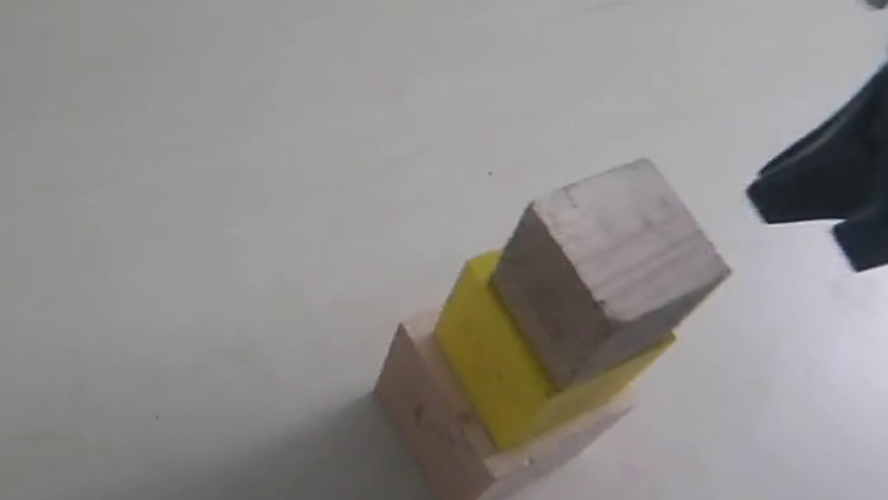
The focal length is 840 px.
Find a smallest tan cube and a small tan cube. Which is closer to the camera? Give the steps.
Smallest tan cube: pixel (469, 475), depth ~ 35.3 cm
Small tan cube: pixel (606, 264), depth ~ 25.3 cm
Comparison: 25.3 < 35.3
Answer: small tan cube
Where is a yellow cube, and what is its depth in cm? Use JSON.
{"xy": [519, 403], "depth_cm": 30.9}
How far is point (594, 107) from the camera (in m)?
0.537
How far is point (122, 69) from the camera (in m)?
0.459
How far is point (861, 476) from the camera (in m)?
0.477
